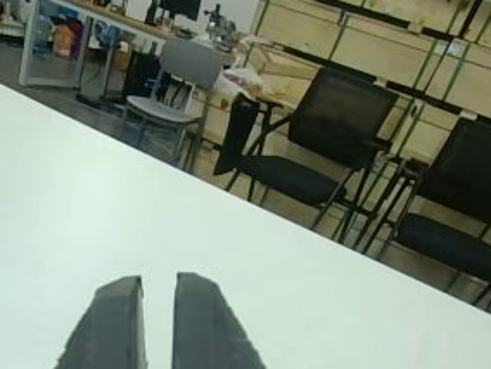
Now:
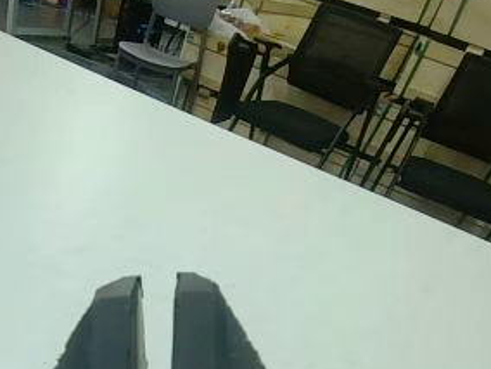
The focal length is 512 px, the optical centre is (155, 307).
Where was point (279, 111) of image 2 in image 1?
[279, 166]
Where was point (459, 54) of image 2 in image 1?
[453, 118]
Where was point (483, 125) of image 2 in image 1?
[477, 186]
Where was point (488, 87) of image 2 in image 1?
[482, 150]
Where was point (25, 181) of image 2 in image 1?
[38, 245]
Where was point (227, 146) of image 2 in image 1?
[230, 210]
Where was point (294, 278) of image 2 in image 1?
[294, 347]
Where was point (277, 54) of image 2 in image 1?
[278, 112]
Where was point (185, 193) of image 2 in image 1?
[190, 258]
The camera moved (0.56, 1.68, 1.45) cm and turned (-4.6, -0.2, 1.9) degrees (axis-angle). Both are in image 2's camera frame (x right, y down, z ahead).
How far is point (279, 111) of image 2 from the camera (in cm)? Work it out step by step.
Match in image 1: (279, 166)
Lens distortion: small
Corrected for the turn = (279, 166) rotated by (4.6, 0.2, -1.9) degrees = (279, 116)
Disparity in y = 116 - 111 = 5 px, too small to triangulate
Depth by eye ≈ 246.1 cm
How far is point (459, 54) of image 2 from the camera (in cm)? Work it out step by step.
Match in image 1: (453, 118)
Lens distortion: small
Corrected for the turn = (453, 118) rotated by (4.6, 0.2, -1.9) degrees = (458, 59)
Disparity in y = 59 - 54 = 5 px, too small to triangulate
Depth by eye ≈ 256.0 cm
